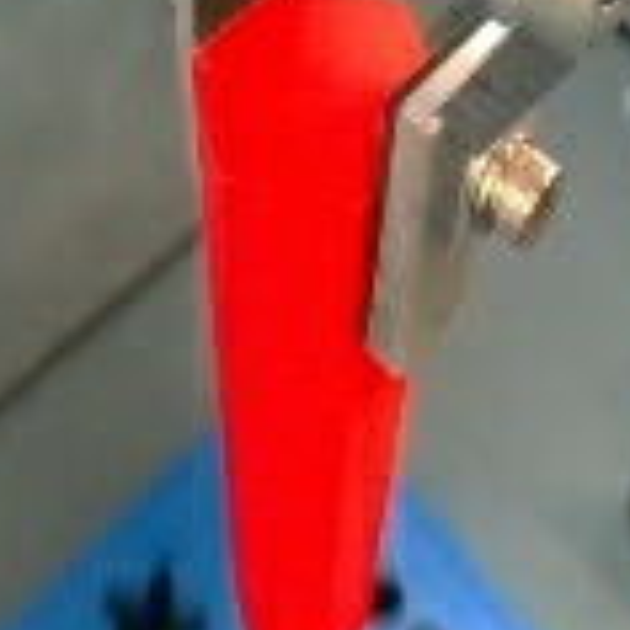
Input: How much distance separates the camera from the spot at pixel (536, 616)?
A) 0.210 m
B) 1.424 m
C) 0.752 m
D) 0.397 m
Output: D)
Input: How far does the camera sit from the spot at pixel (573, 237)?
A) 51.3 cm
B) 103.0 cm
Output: A)
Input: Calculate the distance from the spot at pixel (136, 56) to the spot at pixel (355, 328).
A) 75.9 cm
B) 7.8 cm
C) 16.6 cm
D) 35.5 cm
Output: D)
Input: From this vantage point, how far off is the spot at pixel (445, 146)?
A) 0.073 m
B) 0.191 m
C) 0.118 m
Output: C)
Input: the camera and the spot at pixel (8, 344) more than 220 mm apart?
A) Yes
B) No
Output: A)
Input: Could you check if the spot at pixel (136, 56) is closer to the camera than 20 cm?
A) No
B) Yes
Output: A)
